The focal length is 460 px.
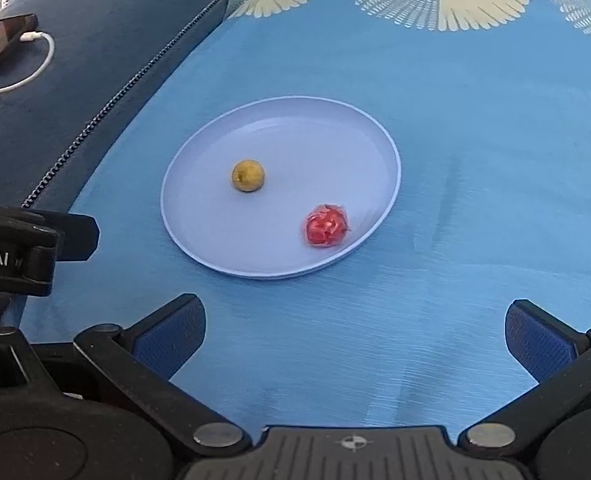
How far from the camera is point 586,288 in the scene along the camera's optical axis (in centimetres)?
28.6

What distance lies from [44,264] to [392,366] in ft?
0.718

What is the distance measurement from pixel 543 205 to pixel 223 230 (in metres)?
0.263

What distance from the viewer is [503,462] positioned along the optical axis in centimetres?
5.1

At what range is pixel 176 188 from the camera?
15.66 inches

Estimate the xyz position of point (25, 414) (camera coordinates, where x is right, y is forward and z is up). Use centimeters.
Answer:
(-4.3, 6.1, -2.8)

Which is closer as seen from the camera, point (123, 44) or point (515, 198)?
point (515, 198)

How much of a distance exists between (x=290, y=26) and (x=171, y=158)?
10.47 inches

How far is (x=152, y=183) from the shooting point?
0.420 metres

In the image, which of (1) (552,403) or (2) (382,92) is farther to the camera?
(2) (382,92)

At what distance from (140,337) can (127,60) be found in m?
0.454

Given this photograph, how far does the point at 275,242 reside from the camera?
36.0 centimetres

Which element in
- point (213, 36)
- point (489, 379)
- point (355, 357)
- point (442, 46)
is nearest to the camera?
point (489, 379)

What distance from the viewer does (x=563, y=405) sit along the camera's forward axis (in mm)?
61

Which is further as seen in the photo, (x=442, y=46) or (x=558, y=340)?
(x=442, y=46)

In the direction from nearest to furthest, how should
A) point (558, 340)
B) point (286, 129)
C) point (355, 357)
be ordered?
point (558, 340) < point (355, 357) < point (286, 129)

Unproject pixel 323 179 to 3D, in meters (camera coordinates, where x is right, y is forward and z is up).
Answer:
(0.023, 0.388, 0.050)

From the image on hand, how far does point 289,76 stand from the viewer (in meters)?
0.499

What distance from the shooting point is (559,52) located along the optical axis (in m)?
0.449

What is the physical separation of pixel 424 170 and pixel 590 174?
0.152 meters

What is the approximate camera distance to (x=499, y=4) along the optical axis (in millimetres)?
520

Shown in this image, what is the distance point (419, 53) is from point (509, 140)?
0.170 meters

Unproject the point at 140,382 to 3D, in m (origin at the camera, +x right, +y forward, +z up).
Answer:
(-0.027, 0.075, -0.025)
